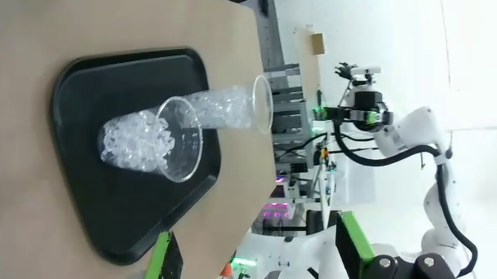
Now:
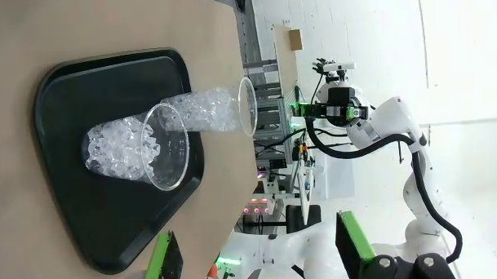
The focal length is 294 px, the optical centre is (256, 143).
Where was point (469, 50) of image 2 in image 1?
[491, 55]
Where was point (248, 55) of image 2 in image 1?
[271, 60]
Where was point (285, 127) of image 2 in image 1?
[306, 131]
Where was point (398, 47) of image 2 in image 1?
[421, 52]
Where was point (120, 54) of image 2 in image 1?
[138, 51]
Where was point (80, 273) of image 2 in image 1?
[90, 262]
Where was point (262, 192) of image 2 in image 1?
[282, 196]
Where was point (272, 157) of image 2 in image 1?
[294, 161]
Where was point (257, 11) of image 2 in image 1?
[280, 15]
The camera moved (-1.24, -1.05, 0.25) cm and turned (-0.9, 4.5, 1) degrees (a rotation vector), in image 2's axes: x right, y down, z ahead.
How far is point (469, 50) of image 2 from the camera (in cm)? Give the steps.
In image 1: (491, 55)
Lens distortion: too large to triangulate
Estimated depth ≈ 323.2 cm
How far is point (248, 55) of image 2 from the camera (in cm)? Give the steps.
In image 1: (271, 60)
Lens distortion: small
With the camera's turn undone = (271, 60) rotated by (0.9, -4.5, -1) degrees = (246, 55)
Shift in x = 246 - 248 = -2 px, too small to triangulate
Estimated depth ≈ 405.4 cm
